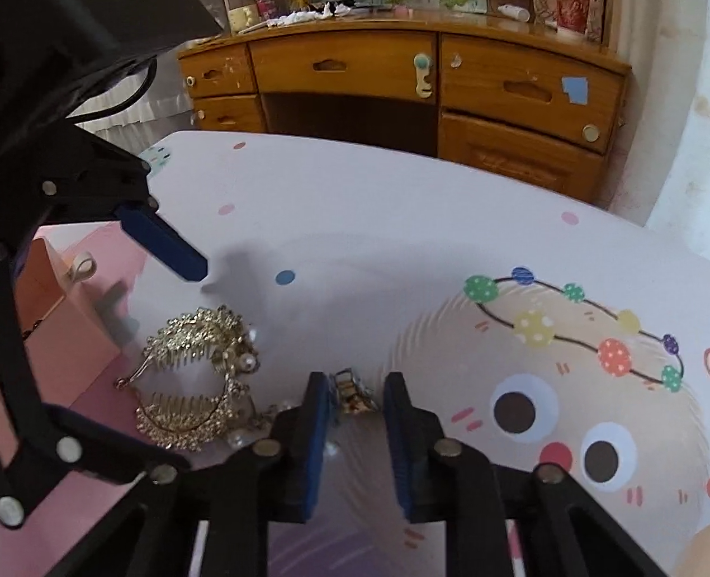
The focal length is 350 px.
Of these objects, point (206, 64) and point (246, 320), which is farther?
point (206, 64)

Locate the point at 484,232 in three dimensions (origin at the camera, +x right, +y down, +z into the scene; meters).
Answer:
(0.074, -0.032, 0.184)

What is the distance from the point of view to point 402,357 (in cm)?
14.0

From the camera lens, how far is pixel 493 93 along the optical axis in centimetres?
50.1

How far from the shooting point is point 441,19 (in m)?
0.481

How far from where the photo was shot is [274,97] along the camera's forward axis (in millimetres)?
802

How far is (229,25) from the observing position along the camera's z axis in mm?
770

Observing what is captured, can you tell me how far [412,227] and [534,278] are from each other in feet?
0.243

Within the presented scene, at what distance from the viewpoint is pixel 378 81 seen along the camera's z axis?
1.982 feet

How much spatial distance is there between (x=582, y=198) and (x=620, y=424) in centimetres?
59.1

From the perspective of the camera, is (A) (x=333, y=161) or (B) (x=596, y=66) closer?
(A) (x=333, y=161)

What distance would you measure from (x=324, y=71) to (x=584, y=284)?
70.9 centimetres

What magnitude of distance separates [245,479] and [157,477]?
0.022m

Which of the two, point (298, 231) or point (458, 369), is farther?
point (298, 231)

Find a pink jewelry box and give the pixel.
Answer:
[46, 331]

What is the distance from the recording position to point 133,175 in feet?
0.458

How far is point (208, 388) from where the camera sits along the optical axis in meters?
0.137

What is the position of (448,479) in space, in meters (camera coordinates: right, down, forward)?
(0.022, 0.045, 0.070)
